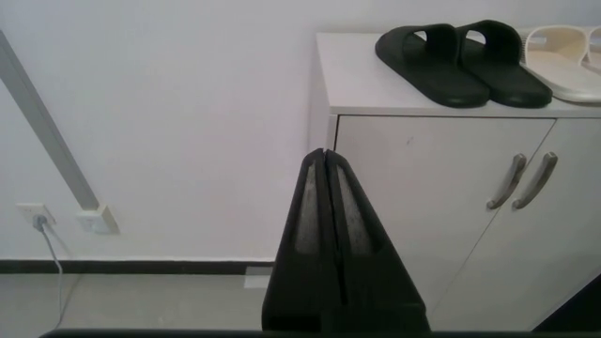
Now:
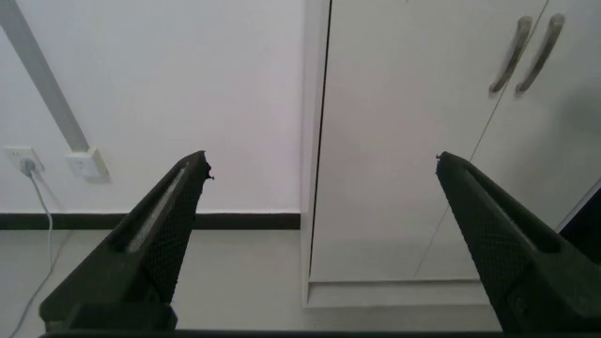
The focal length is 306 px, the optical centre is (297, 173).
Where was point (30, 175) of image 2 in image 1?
[42, 229]
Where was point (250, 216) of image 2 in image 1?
[253, 263]
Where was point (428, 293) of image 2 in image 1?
out of view
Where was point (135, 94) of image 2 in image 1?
[144, 161]
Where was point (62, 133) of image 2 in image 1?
[73, 196]
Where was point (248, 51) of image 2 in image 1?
[253, 126]
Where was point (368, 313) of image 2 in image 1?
out of view
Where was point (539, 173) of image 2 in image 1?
[534, 264]
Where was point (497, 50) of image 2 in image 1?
[494, 178]
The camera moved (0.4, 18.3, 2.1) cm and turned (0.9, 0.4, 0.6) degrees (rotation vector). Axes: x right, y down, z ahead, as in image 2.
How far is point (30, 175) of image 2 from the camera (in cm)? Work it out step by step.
In image 1: (42, 229)
Lens distortion: small
Corrected for the turn = (42, 229) rotated by (-0.9, -0.4, -0.6) degrees = (38, 237)
Shift in y = 237 - 175 = 62 px
Pixels from centre = 237 - 173 = 64 px
Depth = (focal length · move down - pixels from centre · move ahead) / shift = (306 · 18.3 - 64 · 2.1) / 62 = (5599.8 - 134.4) / 62 = 5465.4 / 62 = 88.2 cm
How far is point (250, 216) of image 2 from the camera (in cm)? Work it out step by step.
In image 1: (253, 263)
Lens distortion: small
Corrected for the turn = (253, 263) rotated by (-0.9, -0.4, -0.6) degrees = (252, 269)
Shift in y = 269 - 216 = 53 px
Pixels from centre = 269 - 173 = 96 px
Depth = (focal length · move down - pixels from centre · move ahead) / shift = (306 · 18.3 - 96 · 2.1) / 53 = (5599.8 - 201.6) / 53 = 5398.2 / 53 = 101.9 cm
